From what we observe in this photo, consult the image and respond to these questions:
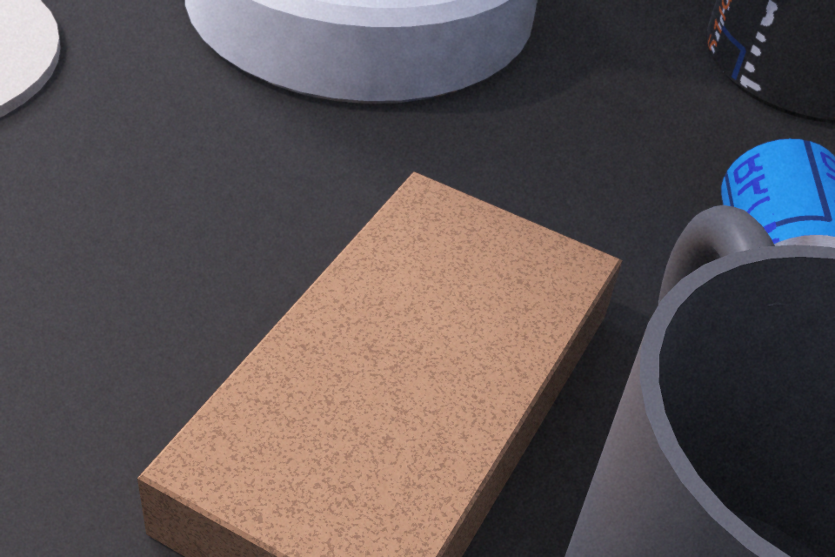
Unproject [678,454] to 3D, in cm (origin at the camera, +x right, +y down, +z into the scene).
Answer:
(3.8, 2.6, 16.0)

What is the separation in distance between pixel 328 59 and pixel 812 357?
0.180 metres

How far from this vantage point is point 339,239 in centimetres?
30.5

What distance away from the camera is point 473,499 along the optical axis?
223 mm

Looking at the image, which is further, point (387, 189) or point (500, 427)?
point (387, 189)

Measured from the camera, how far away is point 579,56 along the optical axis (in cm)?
38.0

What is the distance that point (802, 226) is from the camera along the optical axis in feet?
0.910

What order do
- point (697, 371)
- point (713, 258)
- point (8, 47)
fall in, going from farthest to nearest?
point (8, 47), point (713, 258), point (697, 371)

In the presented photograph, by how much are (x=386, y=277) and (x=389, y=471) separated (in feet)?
0.183

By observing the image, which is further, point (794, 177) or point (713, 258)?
point (794, 177)

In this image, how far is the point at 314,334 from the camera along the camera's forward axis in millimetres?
250

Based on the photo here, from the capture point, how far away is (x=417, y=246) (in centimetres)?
27.3

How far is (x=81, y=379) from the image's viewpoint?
0.865ft

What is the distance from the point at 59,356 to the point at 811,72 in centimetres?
24.3

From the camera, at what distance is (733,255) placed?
0.191 metres

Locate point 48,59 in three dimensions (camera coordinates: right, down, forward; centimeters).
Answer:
(-11.6, -6.9, 34.5)

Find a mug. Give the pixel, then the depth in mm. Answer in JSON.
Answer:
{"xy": [724, 406], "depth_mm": 223}

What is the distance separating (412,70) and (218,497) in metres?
0.167
